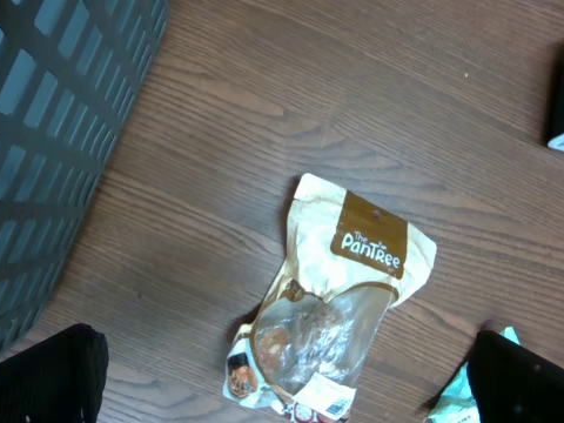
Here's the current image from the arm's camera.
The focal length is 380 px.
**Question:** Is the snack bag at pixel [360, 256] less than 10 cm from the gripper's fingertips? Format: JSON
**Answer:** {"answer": false}

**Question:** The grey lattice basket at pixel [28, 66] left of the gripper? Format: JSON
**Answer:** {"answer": true}

